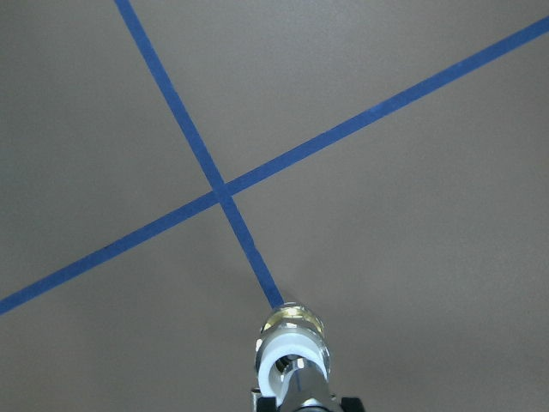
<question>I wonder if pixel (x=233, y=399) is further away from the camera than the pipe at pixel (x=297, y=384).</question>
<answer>yes</answer>
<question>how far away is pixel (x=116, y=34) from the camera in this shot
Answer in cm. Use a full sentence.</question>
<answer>From the viewpoint of this photo, pixel (x=116, y=34) is 29.7 cm away.</answer>
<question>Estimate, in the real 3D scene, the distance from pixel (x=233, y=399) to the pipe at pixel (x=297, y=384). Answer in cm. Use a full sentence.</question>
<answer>The distance of pixel (x=233, y=399) from the pipe at pixel (x=297, y=384) is about 14.4 cm.</answer>
